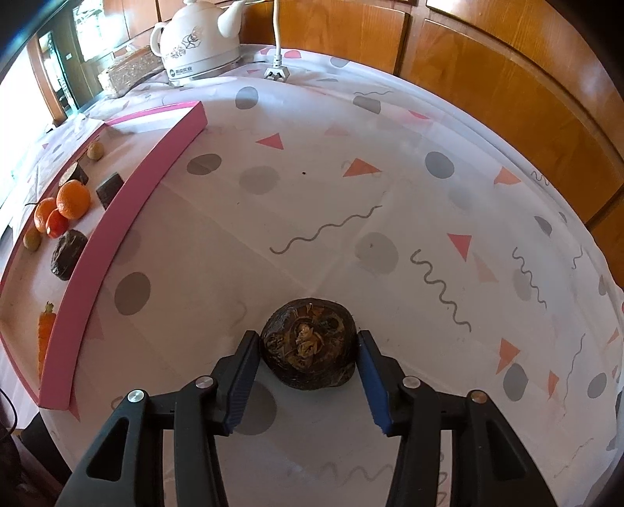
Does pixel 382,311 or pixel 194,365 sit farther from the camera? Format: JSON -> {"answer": "pixel 382,311"}
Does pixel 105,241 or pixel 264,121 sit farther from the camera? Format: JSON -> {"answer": "pixel 264,121"}
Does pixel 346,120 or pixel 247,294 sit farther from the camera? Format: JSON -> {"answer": "pixel 346,120"}
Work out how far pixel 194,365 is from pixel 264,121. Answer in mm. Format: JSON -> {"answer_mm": 227}
